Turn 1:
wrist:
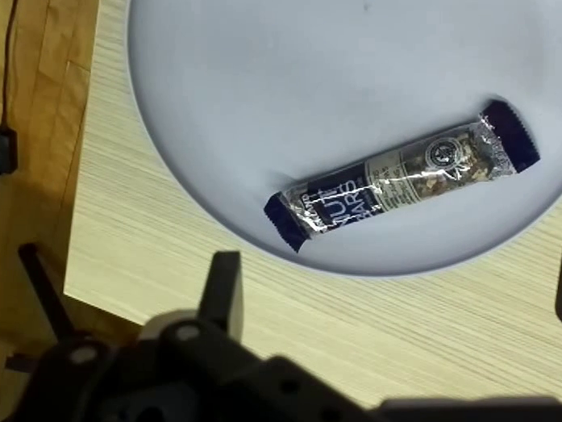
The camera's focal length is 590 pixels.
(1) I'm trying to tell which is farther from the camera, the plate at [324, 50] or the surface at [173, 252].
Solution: the surface at [173, 252]
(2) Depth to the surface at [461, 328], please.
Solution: 16.6 inches
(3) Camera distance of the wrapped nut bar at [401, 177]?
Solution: 13.3 inches
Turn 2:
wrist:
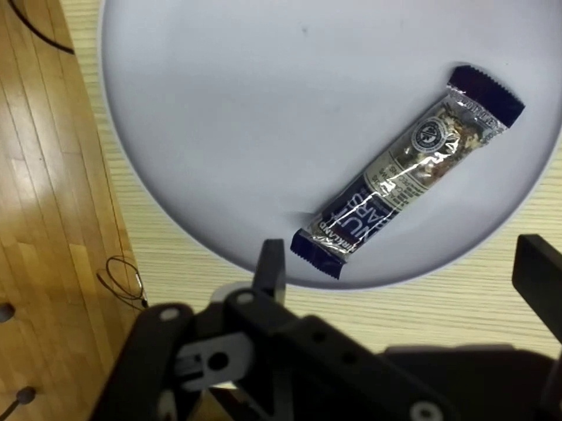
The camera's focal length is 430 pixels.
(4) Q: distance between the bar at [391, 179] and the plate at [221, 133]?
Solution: 4.4 inches
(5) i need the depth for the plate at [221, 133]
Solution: 10.9 inches
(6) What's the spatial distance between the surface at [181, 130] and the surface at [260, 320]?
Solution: 8.0 inches
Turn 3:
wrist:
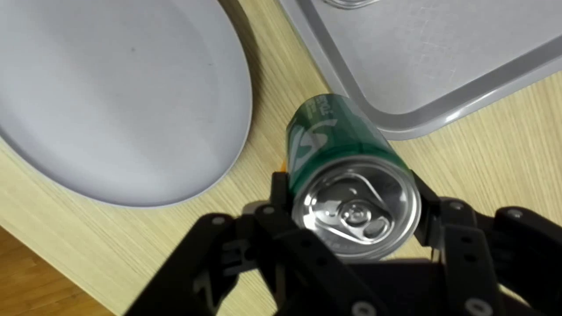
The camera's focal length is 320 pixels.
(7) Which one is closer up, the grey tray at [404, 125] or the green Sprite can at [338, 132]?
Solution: the green Sprite can
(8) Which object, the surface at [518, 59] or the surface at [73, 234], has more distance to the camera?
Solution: the surface at [73, 234]
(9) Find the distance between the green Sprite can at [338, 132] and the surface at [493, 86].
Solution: 7.8 inches
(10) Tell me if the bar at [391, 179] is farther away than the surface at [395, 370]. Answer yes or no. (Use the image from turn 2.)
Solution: yes
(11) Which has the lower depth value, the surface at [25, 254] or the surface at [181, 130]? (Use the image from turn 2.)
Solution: the surface at [181, 130]
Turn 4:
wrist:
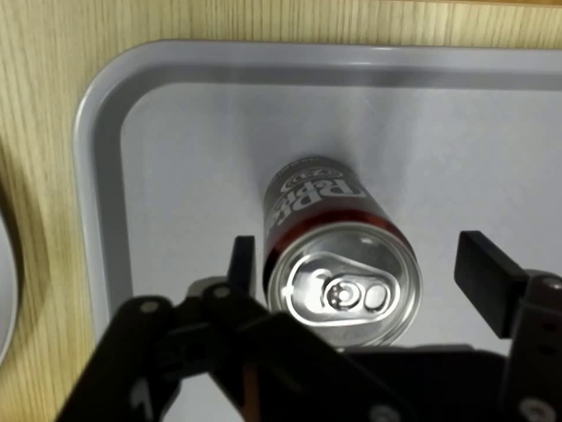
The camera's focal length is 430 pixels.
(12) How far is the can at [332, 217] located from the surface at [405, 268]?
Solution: 1.2 inches
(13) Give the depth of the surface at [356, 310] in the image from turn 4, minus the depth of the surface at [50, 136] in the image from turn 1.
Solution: -47.1 inches
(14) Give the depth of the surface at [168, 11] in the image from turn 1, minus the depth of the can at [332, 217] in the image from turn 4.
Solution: 7.2 inches
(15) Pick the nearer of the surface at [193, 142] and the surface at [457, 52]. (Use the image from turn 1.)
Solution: the surface at [457, 52]
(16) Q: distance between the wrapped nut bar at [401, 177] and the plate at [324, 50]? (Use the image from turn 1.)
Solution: 3.3 inches
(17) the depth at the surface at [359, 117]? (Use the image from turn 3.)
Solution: 6.9 inches
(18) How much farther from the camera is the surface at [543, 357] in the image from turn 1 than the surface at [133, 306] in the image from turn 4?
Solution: 12.1 inches
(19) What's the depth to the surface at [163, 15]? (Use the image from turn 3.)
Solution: 10.5 inches
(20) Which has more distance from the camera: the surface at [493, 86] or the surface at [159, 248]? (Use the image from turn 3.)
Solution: the surface at [159, 248]
